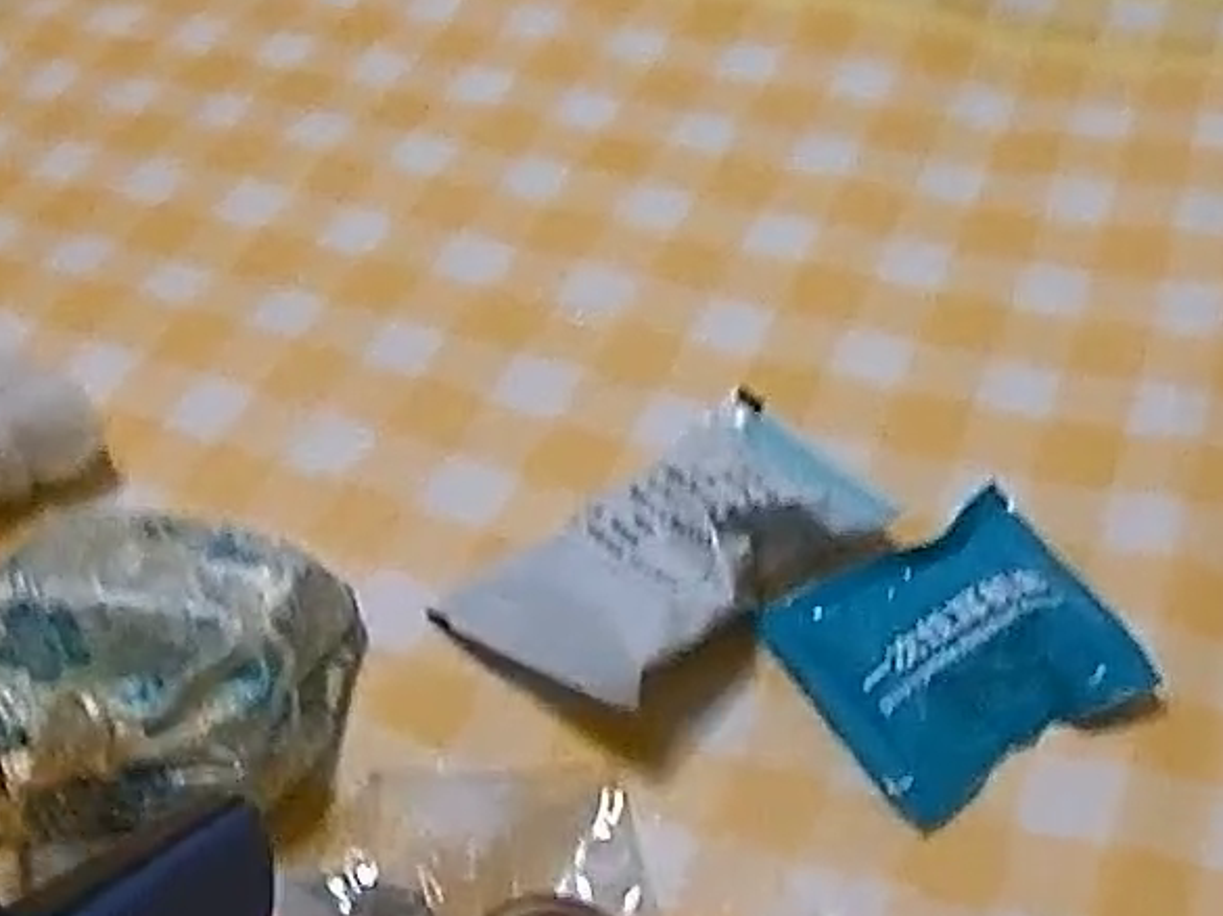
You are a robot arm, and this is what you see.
### With the gripper camera view in mind, would the small blue sachet be narrower than 8.1 centimeters? (Y/N)
Y.

### quick one: in the image, would the small blue sachet go down or up to get to the white packet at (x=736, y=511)?
up

### If the robot picked up the yellow-and-white checked cloth at (x=400, y=199), would it need to carry it left or right to reach the white packet?
right

### In the photo, compared with the white packet, is the yellow-and-white checked cloth at (x=400, y=199) down or up?
up

### Is the white packet on the right-hand or left-hand side of the small blue sachet in this picture?
left

